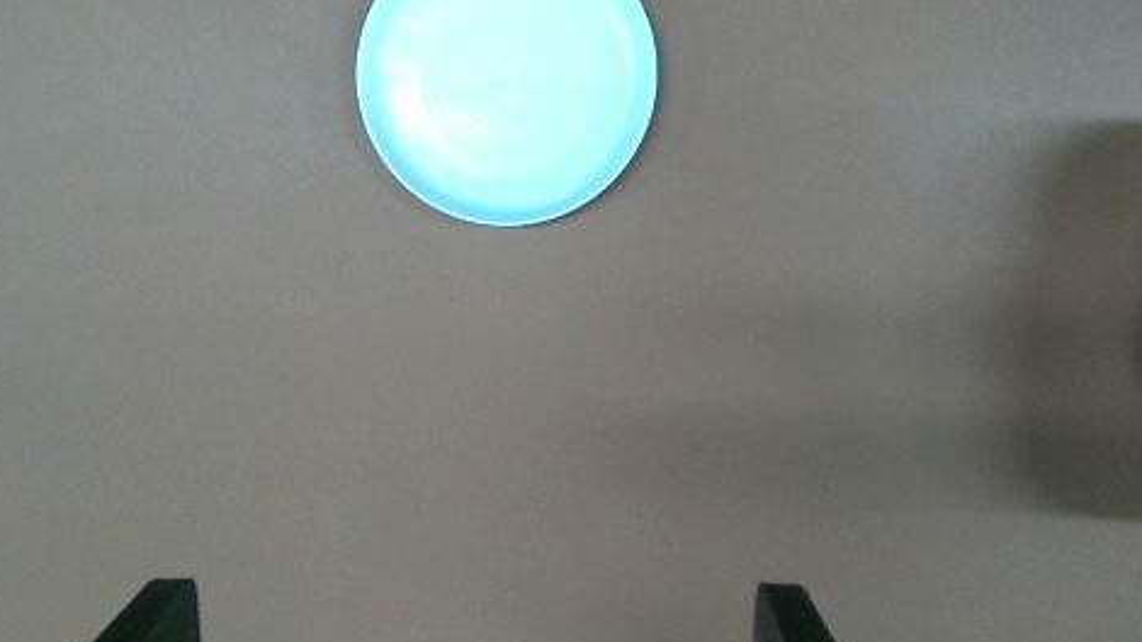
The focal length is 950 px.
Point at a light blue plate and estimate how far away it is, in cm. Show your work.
Location: (509, 49)
Opposite edges: (358, 72), (654, 72)
Size in the image = 654 - 358 = 296 px
Physical size ~ 18.3 cm
Depth = focal length * physical size / size in the image = 950 * 18.3 / 296 = 58.7 cm
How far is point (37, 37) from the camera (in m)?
0.601
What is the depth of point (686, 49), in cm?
59.1
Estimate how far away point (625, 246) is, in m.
0.605
